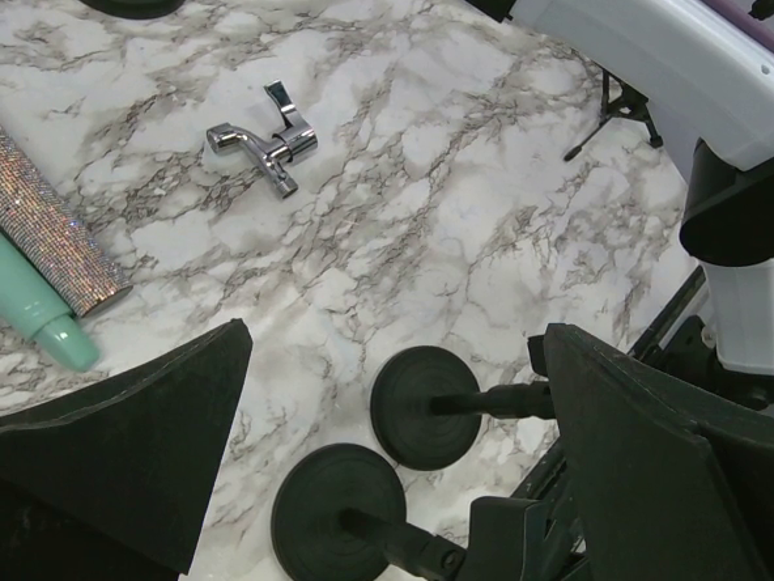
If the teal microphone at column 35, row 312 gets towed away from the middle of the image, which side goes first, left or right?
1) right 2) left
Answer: 2
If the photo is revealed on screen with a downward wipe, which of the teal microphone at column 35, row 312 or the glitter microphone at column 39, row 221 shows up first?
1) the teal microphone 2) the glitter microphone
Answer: 2
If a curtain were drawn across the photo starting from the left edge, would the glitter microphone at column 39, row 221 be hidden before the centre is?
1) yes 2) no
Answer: 1
